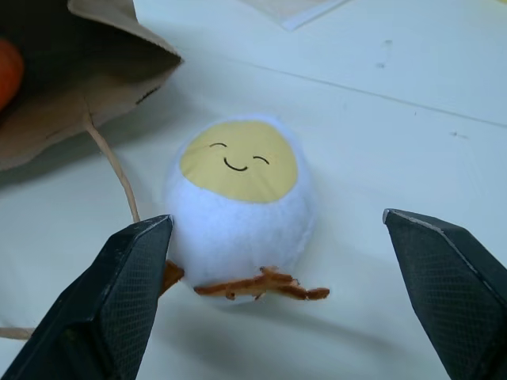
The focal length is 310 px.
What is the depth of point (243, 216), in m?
0.10
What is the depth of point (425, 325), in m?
0.08
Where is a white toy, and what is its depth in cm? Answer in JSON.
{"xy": [240, 195], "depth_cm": 10.6}
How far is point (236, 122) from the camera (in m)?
0.13
